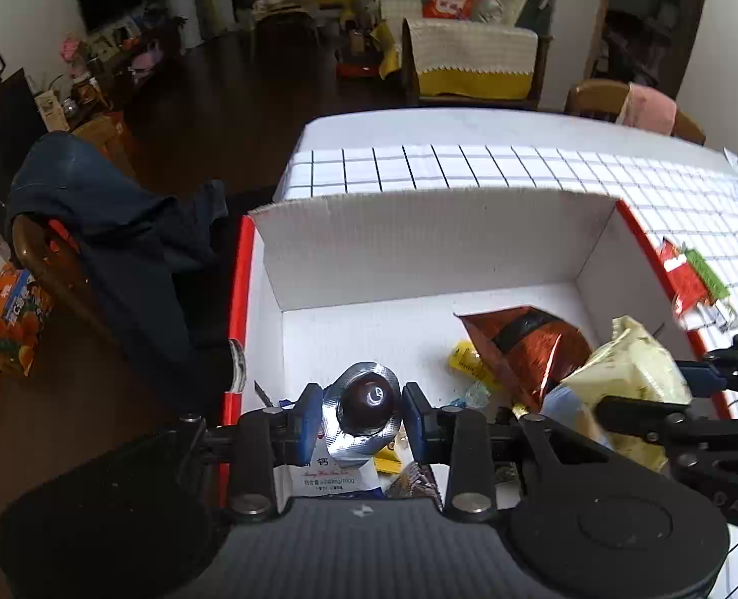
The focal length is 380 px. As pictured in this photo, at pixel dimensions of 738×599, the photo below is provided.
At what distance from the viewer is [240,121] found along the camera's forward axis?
1970 millimetres

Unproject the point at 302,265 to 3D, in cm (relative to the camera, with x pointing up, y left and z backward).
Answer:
(2.5, 4.8, -27.1)

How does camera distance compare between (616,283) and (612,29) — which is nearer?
(616,283)

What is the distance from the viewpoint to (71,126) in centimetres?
156.3

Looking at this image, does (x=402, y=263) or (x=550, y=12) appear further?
(x=550, y=12)

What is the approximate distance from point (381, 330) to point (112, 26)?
3.895 m

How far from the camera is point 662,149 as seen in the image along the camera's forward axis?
1.680 feet

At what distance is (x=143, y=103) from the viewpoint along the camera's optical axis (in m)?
2.353

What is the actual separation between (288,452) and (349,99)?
7.652ft

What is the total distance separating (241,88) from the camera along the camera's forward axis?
2290 mm

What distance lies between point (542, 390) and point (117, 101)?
3.067m

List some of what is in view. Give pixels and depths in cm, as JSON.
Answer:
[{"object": "foil-cupped chocolate", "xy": [366, 404], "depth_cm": 14.9}, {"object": "open cardboard box", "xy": [415, 239], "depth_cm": 26.6}]

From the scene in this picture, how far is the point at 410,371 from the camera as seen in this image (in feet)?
0.914

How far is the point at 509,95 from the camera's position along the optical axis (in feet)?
5.763

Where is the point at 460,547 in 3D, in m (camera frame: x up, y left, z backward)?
(-0.038, -0.014, -0.047)

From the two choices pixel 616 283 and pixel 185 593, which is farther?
pixel 616 283

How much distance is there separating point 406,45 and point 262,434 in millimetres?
2044

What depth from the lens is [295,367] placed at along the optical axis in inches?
11.09
